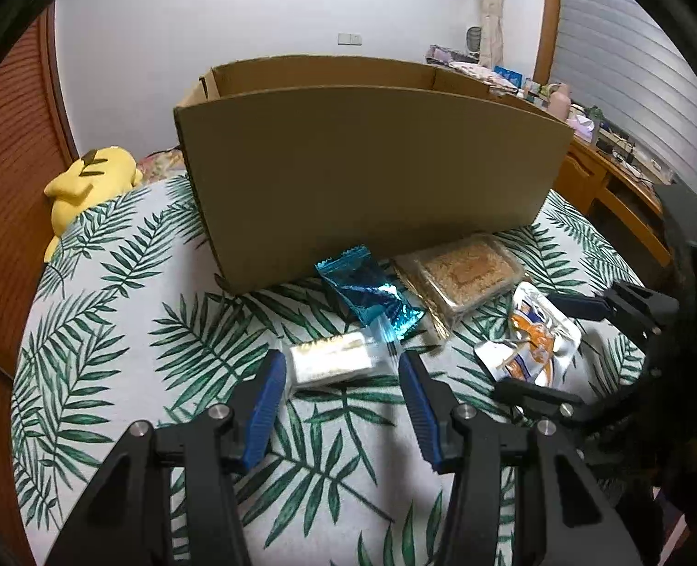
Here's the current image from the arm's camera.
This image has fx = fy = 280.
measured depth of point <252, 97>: 9 cm.
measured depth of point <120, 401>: 12 cm.
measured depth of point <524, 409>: 12 cm.
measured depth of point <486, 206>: 20 cm.
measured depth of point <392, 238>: 19 cm.
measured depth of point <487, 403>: 14 cm.
